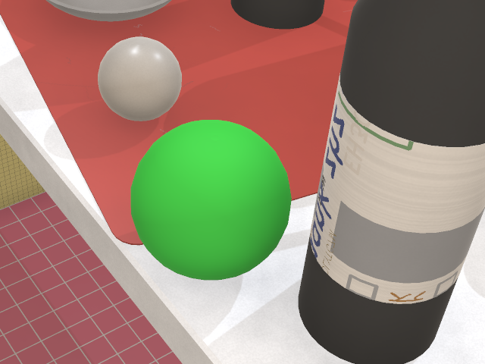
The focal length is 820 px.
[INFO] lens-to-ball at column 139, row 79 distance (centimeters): 40
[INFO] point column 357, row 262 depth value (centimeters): 29
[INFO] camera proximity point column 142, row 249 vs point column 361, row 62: point column 361, row 62
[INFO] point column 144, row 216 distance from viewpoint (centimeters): 32
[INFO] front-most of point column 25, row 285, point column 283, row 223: point column 283, row 223
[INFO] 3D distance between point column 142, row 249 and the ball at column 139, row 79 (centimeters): 9
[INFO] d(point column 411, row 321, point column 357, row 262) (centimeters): 4
